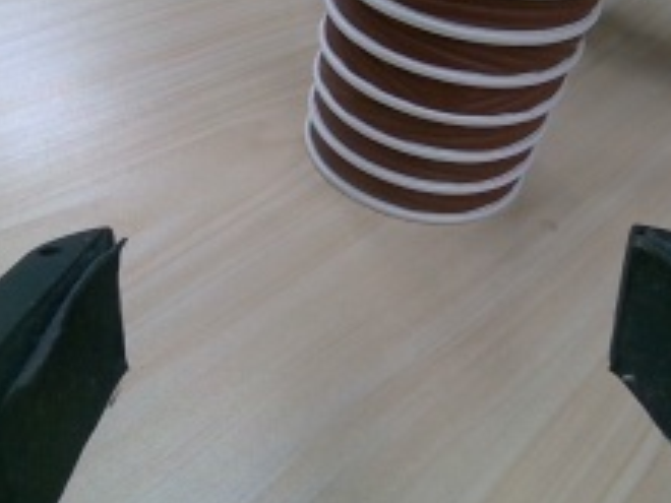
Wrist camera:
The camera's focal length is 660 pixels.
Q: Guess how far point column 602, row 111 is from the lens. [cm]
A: Approx. 31.0 cm.
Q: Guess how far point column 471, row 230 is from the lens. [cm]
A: Approx. 24.3 cm.
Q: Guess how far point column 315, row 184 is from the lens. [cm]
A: Approx. 24.7 cm.
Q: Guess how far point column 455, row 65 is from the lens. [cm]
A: Approx. 19.3 cm.
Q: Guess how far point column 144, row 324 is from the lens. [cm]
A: Approx. 19.4 cm.
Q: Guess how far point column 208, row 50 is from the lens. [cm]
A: Approx. 29.8 cm.
